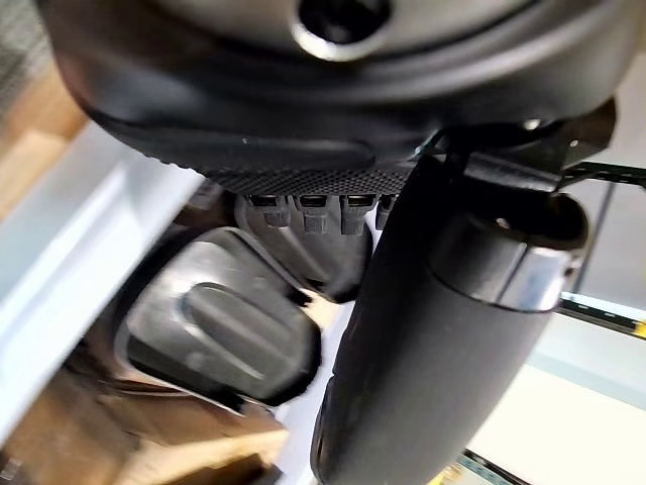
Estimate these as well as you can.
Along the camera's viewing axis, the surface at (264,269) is 0.339 m out.
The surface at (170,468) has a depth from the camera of 0.250 m.
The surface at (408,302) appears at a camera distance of 0.068 m.
